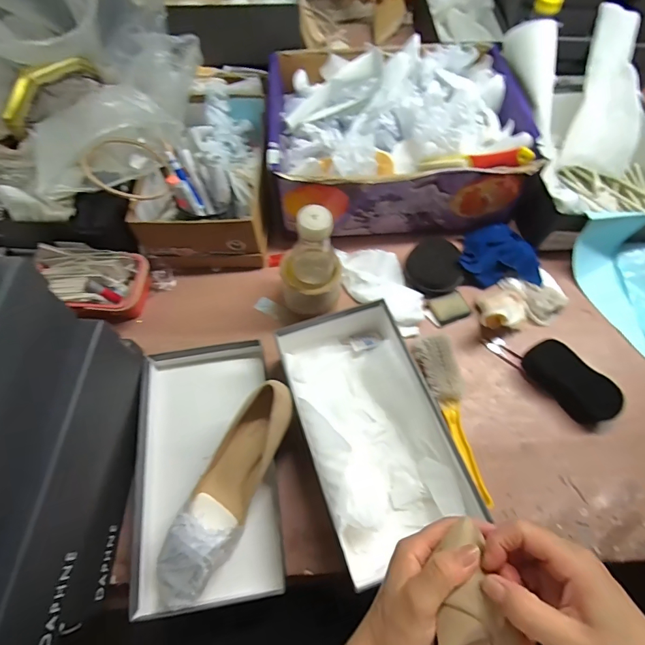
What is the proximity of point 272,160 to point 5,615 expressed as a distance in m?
0.55

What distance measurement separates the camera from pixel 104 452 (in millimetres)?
430

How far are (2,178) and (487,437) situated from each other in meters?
0.78

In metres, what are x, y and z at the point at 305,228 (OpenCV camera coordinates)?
(-0.020, -0.110, 0.456)

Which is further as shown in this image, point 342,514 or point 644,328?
point 644,328

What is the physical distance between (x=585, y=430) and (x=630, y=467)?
62 mm

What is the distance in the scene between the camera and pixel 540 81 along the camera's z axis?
60.0cm

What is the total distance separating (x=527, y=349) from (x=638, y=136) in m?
0.44

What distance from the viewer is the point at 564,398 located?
0.53 m

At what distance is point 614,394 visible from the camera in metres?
0.51

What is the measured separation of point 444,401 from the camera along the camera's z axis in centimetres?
52.5

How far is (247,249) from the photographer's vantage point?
23.92 inches

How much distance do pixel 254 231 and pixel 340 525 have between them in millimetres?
407

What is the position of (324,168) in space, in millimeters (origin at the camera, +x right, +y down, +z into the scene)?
(4, -238, 601)

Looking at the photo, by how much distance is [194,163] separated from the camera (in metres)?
0.57

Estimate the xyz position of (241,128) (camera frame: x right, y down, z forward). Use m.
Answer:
(-0.146, -0.352, 0.703)

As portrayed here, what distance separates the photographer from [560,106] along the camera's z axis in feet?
2.33

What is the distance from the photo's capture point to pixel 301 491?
488mm

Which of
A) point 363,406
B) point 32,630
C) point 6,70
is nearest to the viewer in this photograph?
point 32,630

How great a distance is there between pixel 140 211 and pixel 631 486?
773 mm

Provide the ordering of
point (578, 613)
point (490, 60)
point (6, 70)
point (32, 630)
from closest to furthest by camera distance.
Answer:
1. point (578, 613)
2. point (32, 630)
3. point (6, 70)
4. point (490, 60)

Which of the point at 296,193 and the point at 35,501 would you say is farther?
the point at 296,193
